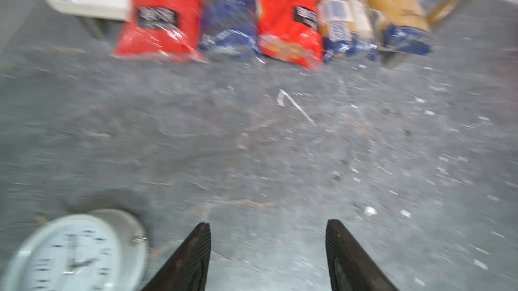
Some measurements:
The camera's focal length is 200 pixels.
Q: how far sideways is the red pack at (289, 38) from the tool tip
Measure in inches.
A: right by 0.9 inches
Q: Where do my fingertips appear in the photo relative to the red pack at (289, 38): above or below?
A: below
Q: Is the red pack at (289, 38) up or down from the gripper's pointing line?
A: up
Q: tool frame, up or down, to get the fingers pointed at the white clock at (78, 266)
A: down
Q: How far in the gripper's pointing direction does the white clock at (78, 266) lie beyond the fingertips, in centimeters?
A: 4.1 centimeters
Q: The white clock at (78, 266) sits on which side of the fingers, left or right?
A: left
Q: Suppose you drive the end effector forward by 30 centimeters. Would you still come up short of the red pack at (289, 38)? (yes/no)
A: no
